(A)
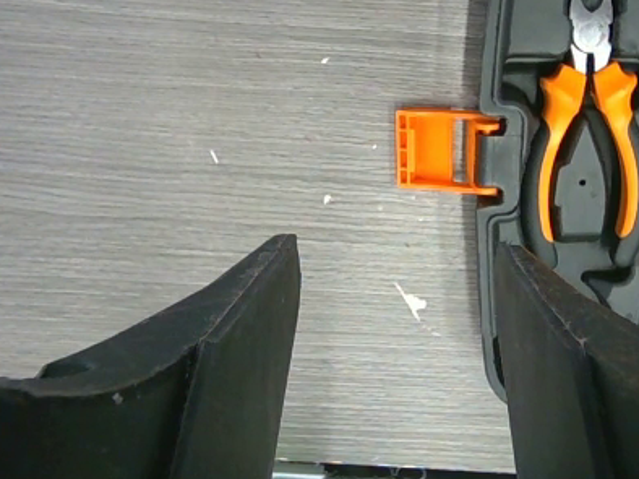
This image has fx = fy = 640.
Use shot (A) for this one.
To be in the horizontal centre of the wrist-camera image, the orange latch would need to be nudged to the left.
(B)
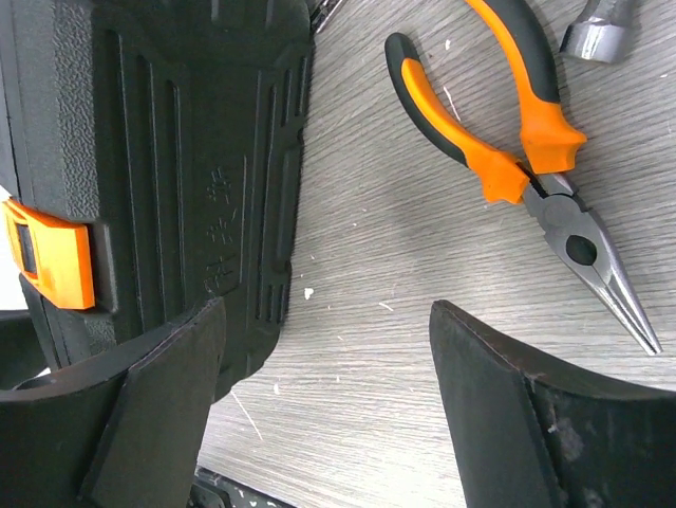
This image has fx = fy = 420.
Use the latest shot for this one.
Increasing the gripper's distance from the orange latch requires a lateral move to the right.
